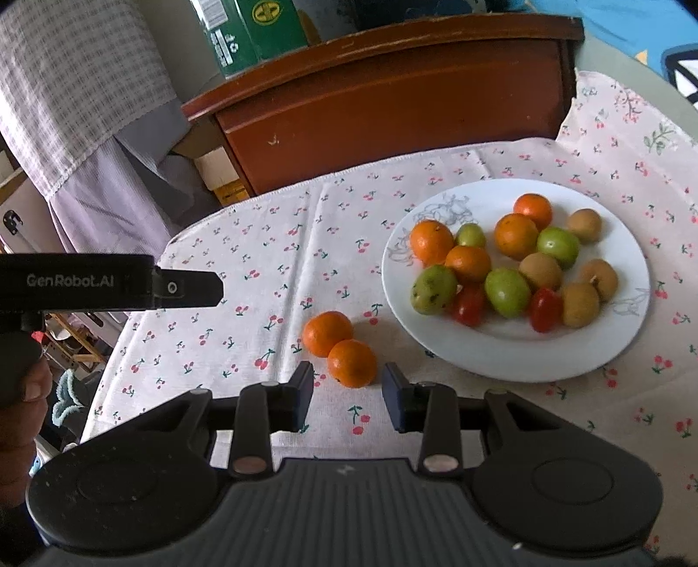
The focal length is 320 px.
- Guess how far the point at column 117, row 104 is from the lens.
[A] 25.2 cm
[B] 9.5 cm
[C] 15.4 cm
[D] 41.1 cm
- D
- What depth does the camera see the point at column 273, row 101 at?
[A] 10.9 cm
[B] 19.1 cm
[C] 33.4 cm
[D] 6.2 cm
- C
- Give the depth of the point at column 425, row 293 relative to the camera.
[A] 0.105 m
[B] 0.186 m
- B
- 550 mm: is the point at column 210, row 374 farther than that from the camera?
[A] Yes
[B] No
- B
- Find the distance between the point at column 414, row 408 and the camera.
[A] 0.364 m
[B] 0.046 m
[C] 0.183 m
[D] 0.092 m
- D
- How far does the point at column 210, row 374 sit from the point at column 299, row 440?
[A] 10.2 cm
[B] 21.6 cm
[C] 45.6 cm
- A
